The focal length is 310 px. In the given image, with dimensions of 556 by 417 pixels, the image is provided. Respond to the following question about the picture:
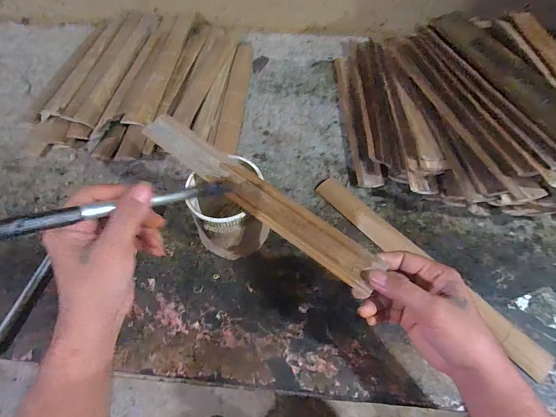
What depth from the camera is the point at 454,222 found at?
19.32 inches

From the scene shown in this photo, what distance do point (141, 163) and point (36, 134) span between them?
213mm

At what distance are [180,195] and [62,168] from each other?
0.356 m

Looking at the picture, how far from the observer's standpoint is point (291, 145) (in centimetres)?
57.1

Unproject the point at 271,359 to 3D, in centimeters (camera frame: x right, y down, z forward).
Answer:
(-0.8, 18.5, 38.2)

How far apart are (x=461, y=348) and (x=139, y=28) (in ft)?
2.635

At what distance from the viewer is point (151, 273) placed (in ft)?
1.422

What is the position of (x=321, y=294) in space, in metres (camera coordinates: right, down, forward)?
(0.059, 0.117, 0.427)

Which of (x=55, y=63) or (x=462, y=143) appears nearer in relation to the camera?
(x=462, y=143)

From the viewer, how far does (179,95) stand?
608 mm

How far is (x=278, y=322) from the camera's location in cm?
40.6

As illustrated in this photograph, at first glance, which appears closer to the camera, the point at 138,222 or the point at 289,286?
the point at 138,222

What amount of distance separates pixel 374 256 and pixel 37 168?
0.560 metres

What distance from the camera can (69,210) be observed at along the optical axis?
9.82 inches

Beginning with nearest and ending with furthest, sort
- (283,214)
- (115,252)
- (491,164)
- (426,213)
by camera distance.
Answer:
1. (115,252)
2. (283,214)
3. (491,164)
4. (426,213)

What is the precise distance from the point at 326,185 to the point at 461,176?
0.193 meters

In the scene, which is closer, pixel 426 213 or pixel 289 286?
pixel 289 286

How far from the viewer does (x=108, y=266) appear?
0.252 metres

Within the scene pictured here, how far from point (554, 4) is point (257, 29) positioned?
2.109 ft

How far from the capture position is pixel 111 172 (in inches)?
20.88

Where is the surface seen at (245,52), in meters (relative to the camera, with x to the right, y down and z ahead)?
(-0.074, -0.354, 0.708)

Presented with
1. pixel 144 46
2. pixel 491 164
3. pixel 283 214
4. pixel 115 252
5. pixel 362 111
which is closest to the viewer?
pixel 115 252

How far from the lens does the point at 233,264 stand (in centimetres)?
44.7
